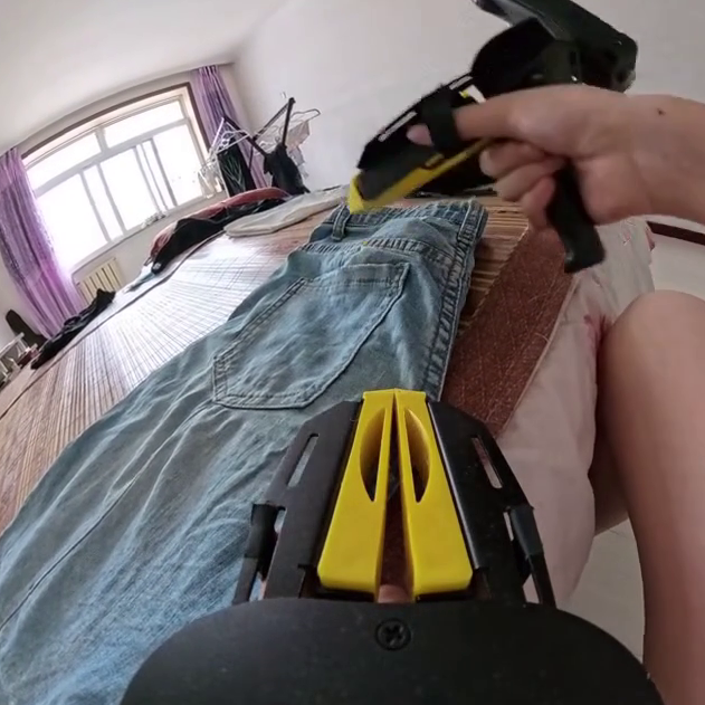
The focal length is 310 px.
Q1. Distance of point column 265, row 136 from camera < 2 m?
A1. No.

Q2. Is the camera closer to point column 329, row 399 than to point column 220, row 220?
A2. Yes.

Q3. How far are point column 435, row 248 and point column 609, row 240 from each other? (in m) Number only.
A3. 0.47

Q4. When you look at this photo, can you tell me which of the two, point column 609, row 240 or point column 536, row 392, is positioned farther away from the camera that took it?
A4. point column 609, row 240

Q5. So how far away from us is point column 435, row 248 in this picture? (in m) Number only.
A5. 0.48

Q6. Give me the depth of point column 198, row 483. (in m) Number only.
A6. 0.32

